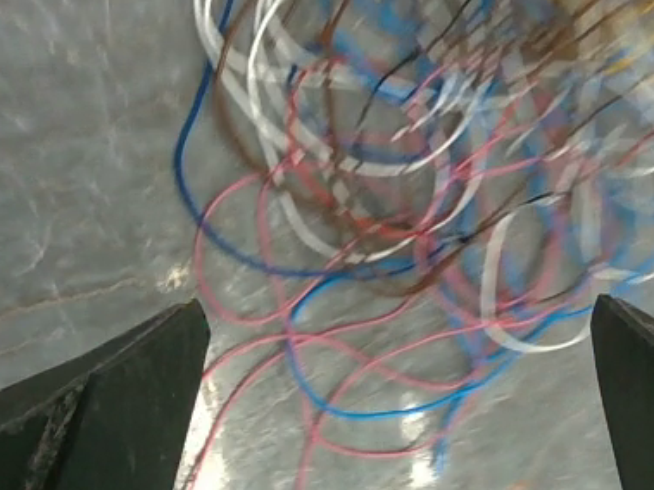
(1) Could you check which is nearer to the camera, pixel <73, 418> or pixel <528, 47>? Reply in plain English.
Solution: Pretty sure it's pixel <73, 418>.
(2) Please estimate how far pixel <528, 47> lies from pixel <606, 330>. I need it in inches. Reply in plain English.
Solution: ~8.6 in
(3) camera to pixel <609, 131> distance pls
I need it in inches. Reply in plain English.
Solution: Looks like 13.6 in.
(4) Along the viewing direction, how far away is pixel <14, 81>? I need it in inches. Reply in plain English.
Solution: Somewhere near 8.5 in.
